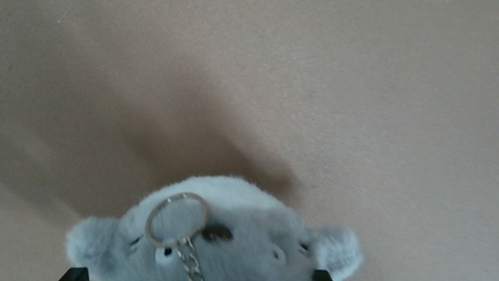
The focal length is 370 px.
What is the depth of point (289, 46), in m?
0.171
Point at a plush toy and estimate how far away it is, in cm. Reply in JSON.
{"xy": [203, 270], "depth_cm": 13.0}
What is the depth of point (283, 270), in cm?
13.6
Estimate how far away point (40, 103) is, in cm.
16.8
